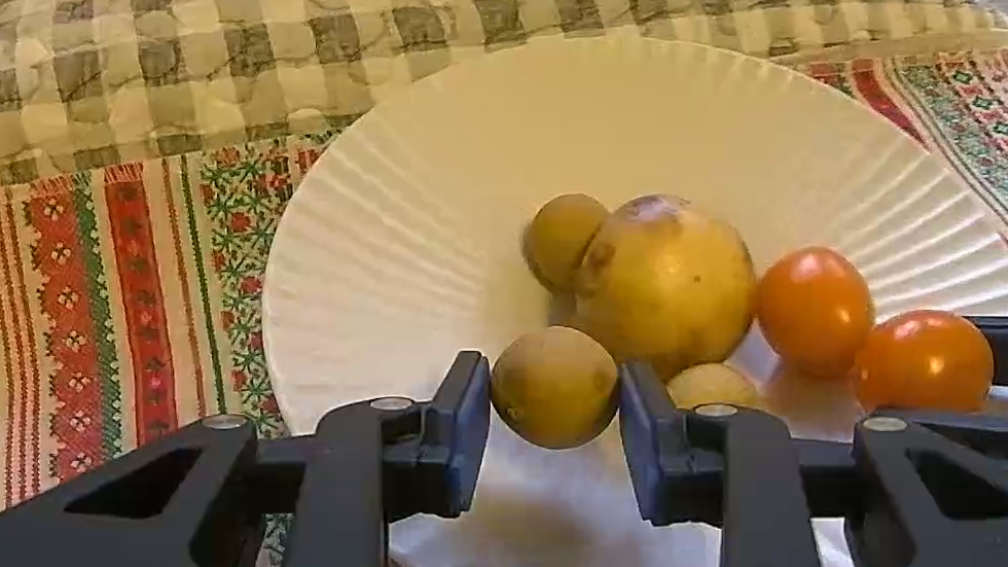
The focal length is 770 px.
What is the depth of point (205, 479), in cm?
7.8
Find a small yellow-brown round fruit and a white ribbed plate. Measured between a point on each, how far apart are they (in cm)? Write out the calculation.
Small yellow-brown round fruit: at (554, 391), depth ≈ 14.4 cm
White ribbed plate: at (395, 266), depth ≈ 21.3 cm
Gap across the image ≈ 4.8 cm
Depth gap = 21.3 − 14.4 = 6.9 cm
Straight-line distance = √(gap across the image² + depth gap²) = √(4.8² + 6.9²) = 8.4 cm
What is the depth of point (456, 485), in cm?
10.1
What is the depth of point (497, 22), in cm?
27.9
